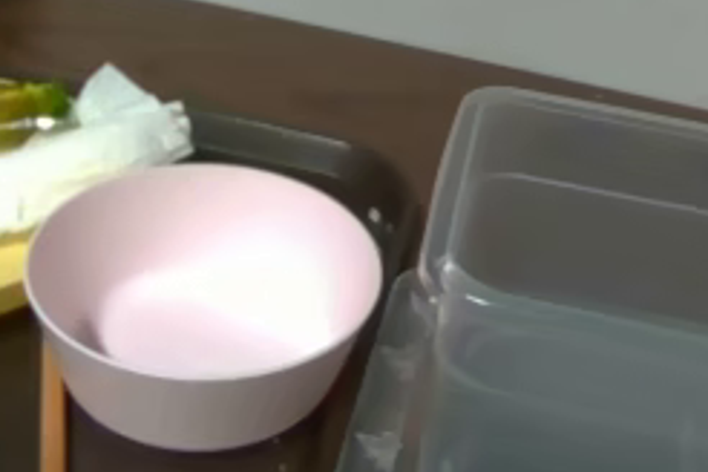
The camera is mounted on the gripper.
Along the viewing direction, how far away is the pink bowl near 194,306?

36.1 cm

